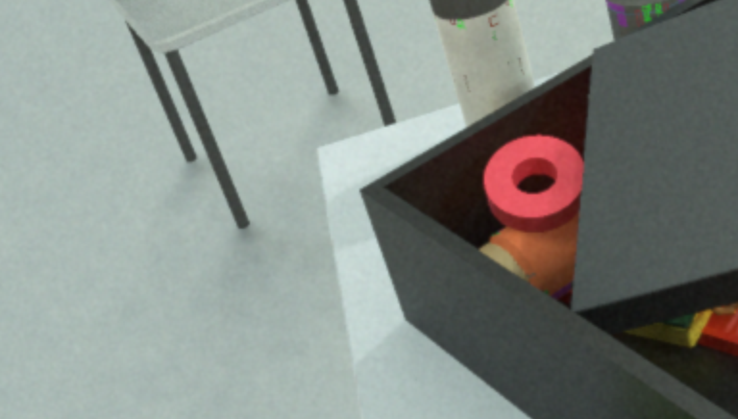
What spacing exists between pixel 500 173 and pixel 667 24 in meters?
0.155

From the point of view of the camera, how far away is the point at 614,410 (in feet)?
2.377

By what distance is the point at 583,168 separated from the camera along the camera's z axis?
0.861m

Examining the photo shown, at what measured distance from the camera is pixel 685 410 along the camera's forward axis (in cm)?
64.7

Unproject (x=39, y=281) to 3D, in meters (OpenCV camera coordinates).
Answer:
(-0.702, 0.154, 2.869)

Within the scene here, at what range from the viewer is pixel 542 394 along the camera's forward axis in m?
0.808

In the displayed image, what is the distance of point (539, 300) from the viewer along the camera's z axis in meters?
0.753

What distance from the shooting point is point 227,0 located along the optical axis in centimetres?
264.0

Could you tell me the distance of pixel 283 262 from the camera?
8.712 ft

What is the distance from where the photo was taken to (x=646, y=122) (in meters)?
0.844

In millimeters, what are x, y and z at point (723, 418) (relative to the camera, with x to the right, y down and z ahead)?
(176, 104, 635)

